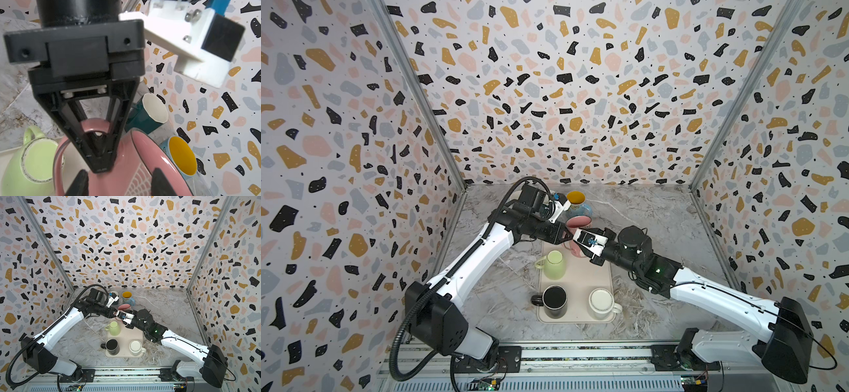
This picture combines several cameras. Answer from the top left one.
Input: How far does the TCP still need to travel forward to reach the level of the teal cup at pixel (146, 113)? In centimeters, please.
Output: 27 centimeters ahead.
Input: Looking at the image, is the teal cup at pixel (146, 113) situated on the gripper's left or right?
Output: Right.
